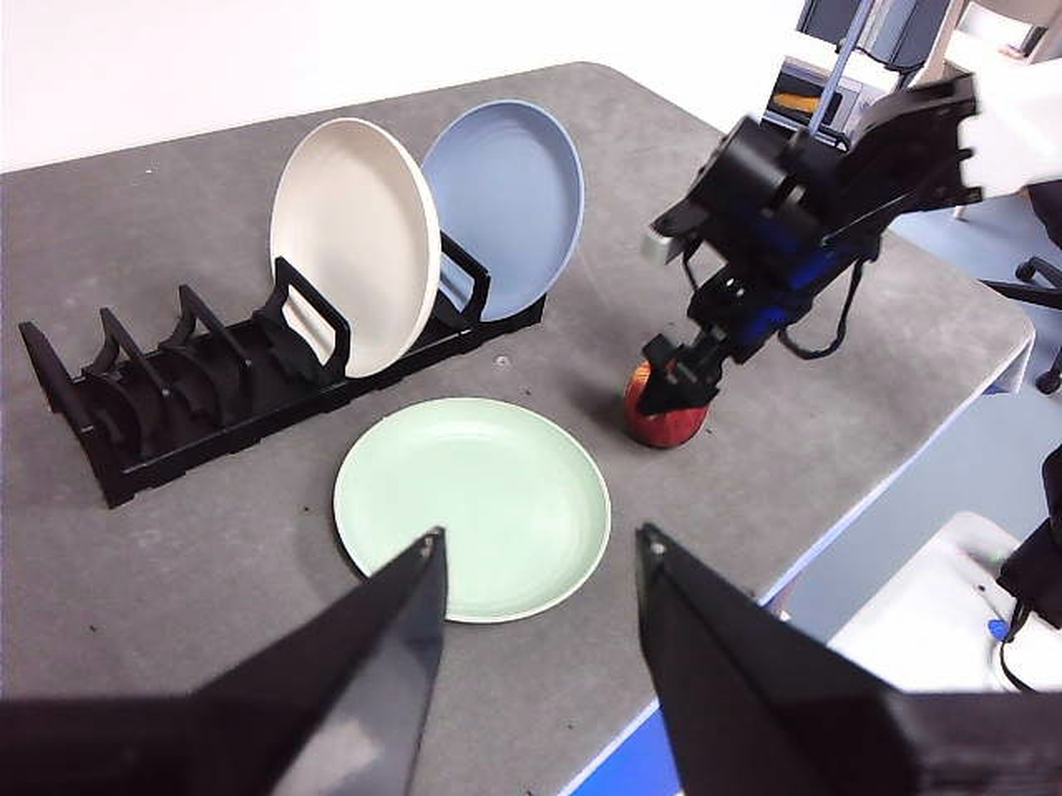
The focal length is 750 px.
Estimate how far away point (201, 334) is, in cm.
64.5
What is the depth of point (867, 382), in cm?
76.7
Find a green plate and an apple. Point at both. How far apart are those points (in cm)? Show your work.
Green plate: at (482, 468), depth: about 59.0 cm
Apple: at (666, 430), depth: about 62.0 cm
Offset in the image plane: about 15.2 cm
Depth offset = 62.0 - 59.0 = 3.0 cm
Distance = sqrt(offset in the image plane^2 + depth offset^2) = sqrt(15.2^2 + 3.0^2) = 15.5 cm
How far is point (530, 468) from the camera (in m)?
0.598
